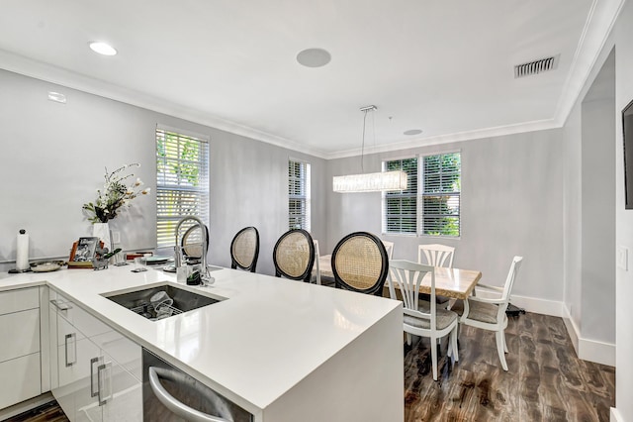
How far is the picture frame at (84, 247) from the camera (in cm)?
245.5
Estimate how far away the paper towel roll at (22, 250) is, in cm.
227.3
